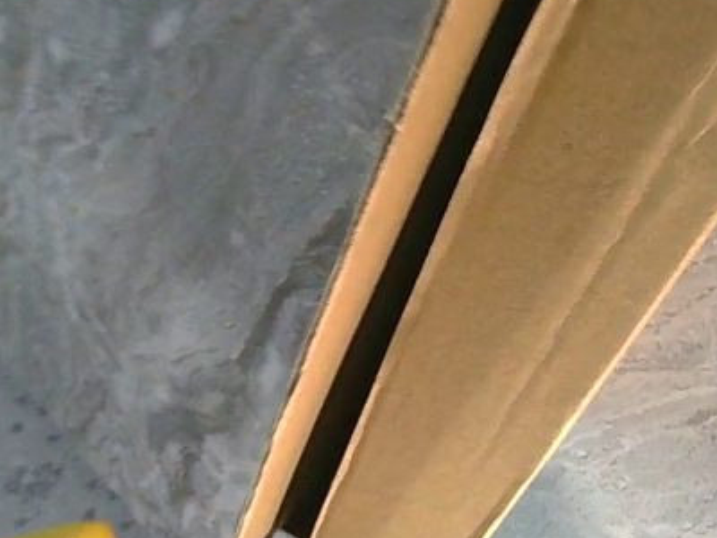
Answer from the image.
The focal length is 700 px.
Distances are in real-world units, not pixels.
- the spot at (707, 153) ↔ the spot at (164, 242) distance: 398 mm
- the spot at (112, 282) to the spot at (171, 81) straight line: 178 mm
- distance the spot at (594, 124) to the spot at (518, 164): 13 mm
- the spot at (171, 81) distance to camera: 393 mm
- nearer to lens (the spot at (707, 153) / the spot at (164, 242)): the spot at (707, 153)
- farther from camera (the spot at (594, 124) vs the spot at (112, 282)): the spot at (112, 282)
